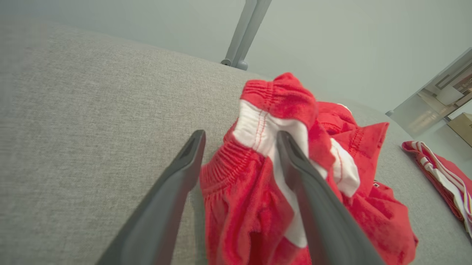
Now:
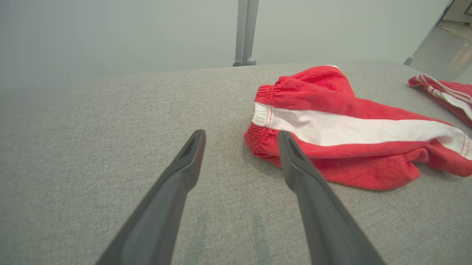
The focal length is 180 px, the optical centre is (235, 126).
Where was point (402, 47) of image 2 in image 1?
[386, 100]
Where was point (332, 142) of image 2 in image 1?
hidden
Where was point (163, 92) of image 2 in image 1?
[100, 65]
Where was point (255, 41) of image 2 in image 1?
[254, 44]
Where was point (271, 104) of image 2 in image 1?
moved
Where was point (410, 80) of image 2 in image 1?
[404, 143]
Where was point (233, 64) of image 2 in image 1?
[222, 61]
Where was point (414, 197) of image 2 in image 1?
out of view
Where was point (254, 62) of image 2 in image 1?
[245, 67]
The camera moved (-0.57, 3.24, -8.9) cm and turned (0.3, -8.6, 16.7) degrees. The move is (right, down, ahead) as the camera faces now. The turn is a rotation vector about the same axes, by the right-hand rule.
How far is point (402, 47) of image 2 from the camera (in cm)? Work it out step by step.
In image 1: (386, 100)
Lens distortion: too large to triangulate
Estimated depth ≈ 91.2 cm
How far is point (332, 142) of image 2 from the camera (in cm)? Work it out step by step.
In image 1: hidden, so can't triangulate
Estimated depth ≈ 17.8 cm
